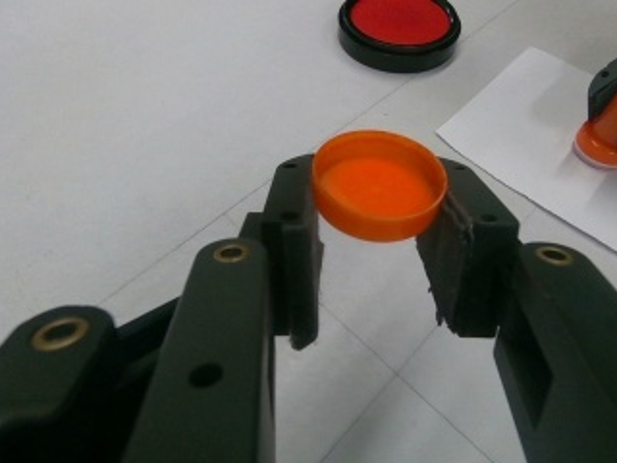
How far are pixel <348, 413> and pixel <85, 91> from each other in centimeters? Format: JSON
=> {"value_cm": 19.6}
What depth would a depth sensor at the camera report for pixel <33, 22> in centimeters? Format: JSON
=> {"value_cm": 24.9}
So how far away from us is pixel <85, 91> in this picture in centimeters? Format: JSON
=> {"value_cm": 21.5}
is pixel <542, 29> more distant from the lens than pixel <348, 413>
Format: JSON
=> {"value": true}
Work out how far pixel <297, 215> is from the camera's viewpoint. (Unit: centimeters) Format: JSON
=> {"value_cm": 7.9}
